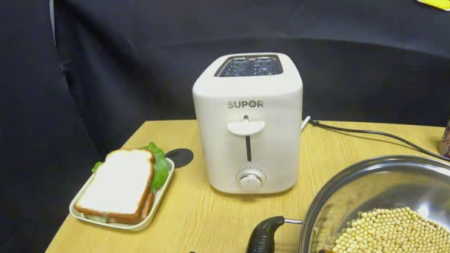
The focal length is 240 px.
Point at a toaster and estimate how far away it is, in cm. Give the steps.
Location: (248, 123)
Edge pixels: (198, 123), (300, 123)
Apparent span = 300 - 198 = 102 px
Physical span ≈ 10.6 cm
Depth = focal length × physical span / apparent span = 240 × 10.6 / 102 = 24.9 cm
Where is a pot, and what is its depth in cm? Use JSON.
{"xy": [418, 198], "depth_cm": 25.0}
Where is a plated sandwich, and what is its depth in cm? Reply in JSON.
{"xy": [122, 187], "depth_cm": 26.1}
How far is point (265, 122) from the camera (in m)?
0.232
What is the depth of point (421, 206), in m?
0.248
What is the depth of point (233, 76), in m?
0.252
